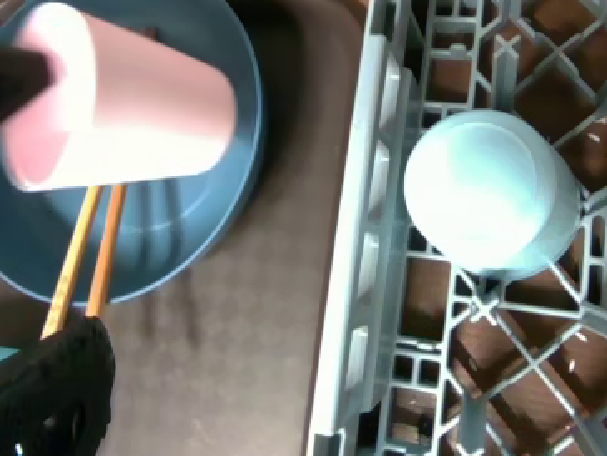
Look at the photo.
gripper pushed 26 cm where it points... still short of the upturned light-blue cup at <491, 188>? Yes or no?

No.

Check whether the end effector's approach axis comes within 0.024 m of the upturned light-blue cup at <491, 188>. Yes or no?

No.

